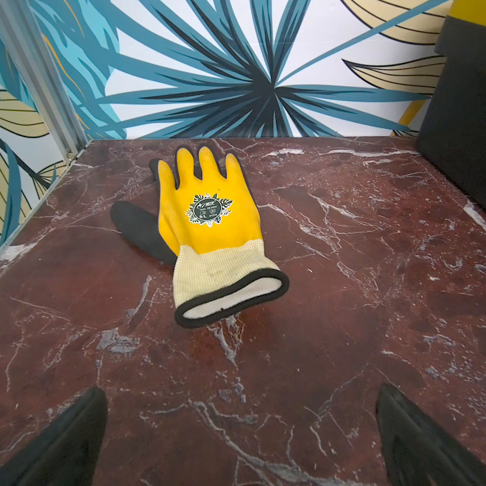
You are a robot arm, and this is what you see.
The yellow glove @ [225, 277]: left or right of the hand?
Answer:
left
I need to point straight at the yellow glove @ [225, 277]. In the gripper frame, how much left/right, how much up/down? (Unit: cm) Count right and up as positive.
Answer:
[-1.0, -2.2]
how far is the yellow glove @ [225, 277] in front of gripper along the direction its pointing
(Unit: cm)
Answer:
10.2
